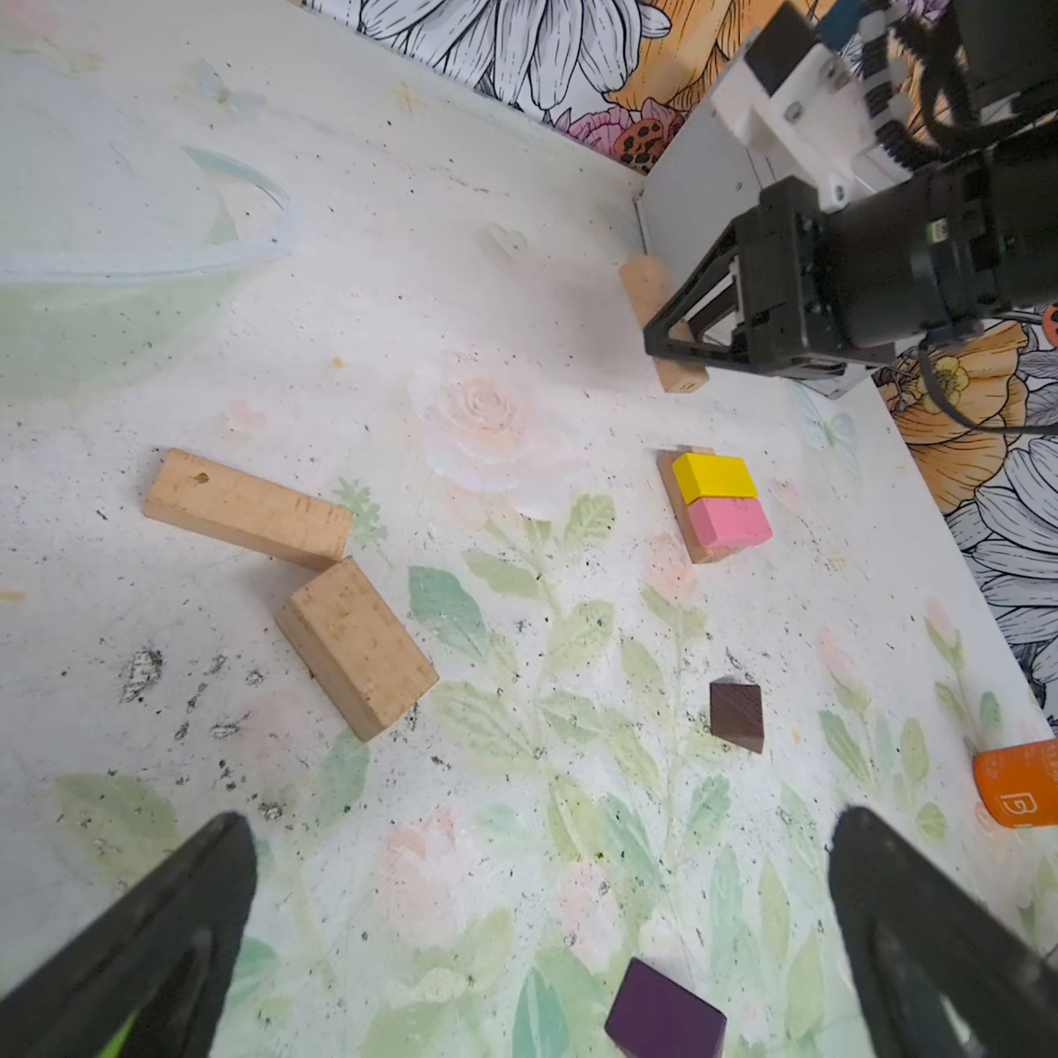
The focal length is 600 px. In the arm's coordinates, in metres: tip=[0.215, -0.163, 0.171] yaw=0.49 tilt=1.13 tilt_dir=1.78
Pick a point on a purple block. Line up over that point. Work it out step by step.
Purple block: at (666, 1019)
Going straight down, the gripper lands at: (304, 900)
Error right in the image ≈ 0.147 m
Error up in the image ≈ -0.037 m
Image right, in the arm's axes = (cos(yaw), sin(yaw)) = (cos(0.49), sin(0.49)) = (0.882, 0.471)
Image up, in the arm's axes = (-sin(yaw), cos(yaw)) = (-0.471, 0.882)
Move = error right · image right + error up · image up = 0.147 · (0.882, 0.471) + (-0.037) · (-0.471, 0.882) = (0.147, 0.037) m
Goal = tip + move = (0.215, -0.163) + (0.147, 0.037) = (0.362, -0.126) m
Length of the move = √(0.147² + 0.037²) = 0.152 m
Lined up already (within 0.02 m)? 0.152 ≥ 0.02, so no
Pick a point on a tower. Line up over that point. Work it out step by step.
Tower: at (720, 503)
Going straight down, the gripper lands at: (304, 900)
Error right in the image ≈ 0.215 m
Error up in the image ≈ 0.212 m
Image right, in the arm's axes = (cos(yaw), sin(yaw)) = (cos(0.49), sin(0.49)) = (0.882, 0.471)
Image up, in the arm's axes = (-sin(yaw), cos(yaw)) = (-0.471, 0.882)
Move = error right · image right + error up · image up = 0.215 · (0.882, 0.471) + 0.212 · (-0.471, 0.882) = (0.090, 0.288) m
Goal = tip + move = (0.215, -0.163) + (0.090, 0.288) = (0.305, 0.125) m
Length of the move = √(0.090² + 0.288²) = 0.302 m
Lined up already (within 0.02 m)? 0.302 ≥ 0.02, so no
